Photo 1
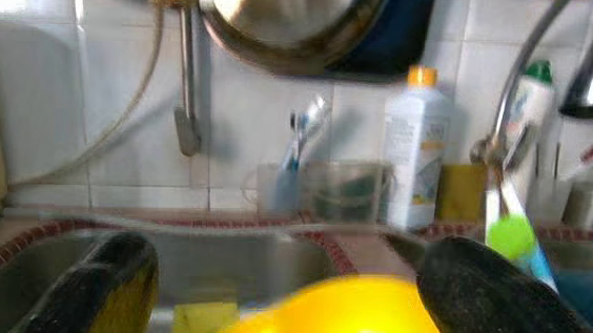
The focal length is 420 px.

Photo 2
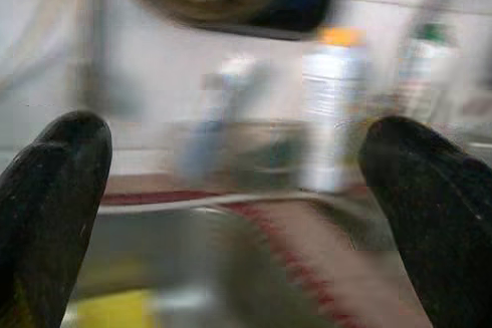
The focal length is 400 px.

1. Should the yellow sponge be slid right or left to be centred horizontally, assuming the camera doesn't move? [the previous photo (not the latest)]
Right
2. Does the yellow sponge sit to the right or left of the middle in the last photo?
Left
